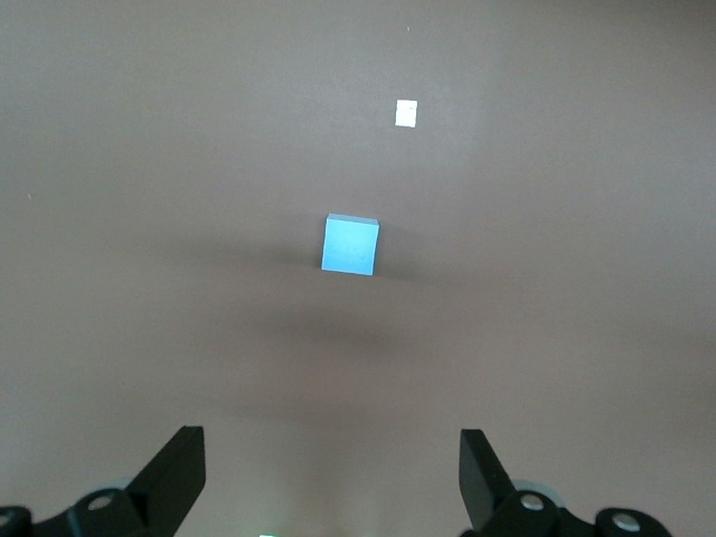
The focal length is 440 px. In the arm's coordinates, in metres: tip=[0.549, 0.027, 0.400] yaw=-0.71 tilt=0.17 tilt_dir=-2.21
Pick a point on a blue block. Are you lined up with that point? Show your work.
Blue block: pixel (351, 235)
Where the gripper would land: (348, 245)
Gap right in the picture ≈ 0.004 m
Gap up in the picture ≈ 0.012 m
Picture right, in the arm's axes = (cos(yaw), sin(yaw)) = (cos(-0.71), sin(-0.71)) = (0.758, -0.652)
Picture up, in the arm's axes = (-sin(yaw), cos(yaw)) = (0.652, 0.758)
Move = gap right · picture right + gap up · picture up = 0.004 · (0.758, -0.652) + 0.012 · (0.652, 0.758) = (0.011, 0.006) m
New position = tip + move = (0.549, 0.027) + (0.011, 0.006) = (0.560, 0.033) m
Length of the move = √(0.011² + 0.006²) = 0.013 m
Lined up (within 0.02 m)? 0.013 < 0.02, so yes
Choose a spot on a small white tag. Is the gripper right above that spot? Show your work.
Small white tag: pixel (406, 109)
Where the gripper would land: (348, 245)
Gap right in the picture ≈ 0.074 m
Gap up in the picture ≈ 0.157 m
Picture right, in the arm's axes = (cos(yaw), sin(yaw)) = (cos(-0.71), sin(-0.71)) = (0.758, -0.652)
Picture up, in the arm's axes = (-sin(yaw), cos(yaw)) = (0.652, 0.758)
Move = gap right · picture right + gap up · picture up = 0.074 · (0.758, -0.652) + 0.157 · (0.652, 0.758) = (0.158, 0.071) m
New position = tip + move = (0.549, 0.027) + (0.158, 0.071) = (0.707, 0.098) m
Length of the move = √(0.158² + 0.071²) = 0.173 m
Lined up (within 0.02 m)? 0.173 ≥ 0.02, so no
